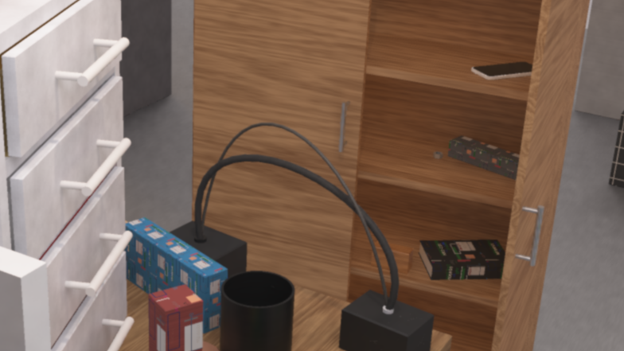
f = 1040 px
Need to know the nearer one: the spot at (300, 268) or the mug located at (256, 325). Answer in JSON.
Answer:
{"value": "mug located at (256, 325)"}
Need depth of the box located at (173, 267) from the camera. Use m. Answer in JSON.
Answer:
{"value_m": 1.38}
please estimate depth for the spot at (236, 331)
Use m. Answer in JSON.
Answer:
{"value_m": 1.23}
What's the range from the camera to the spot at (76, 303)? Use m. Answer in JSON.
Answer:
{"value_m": 1.14}
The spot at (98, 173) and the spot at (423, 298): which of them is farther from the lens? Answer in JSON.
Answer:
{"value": "spot at (423, 298)"}
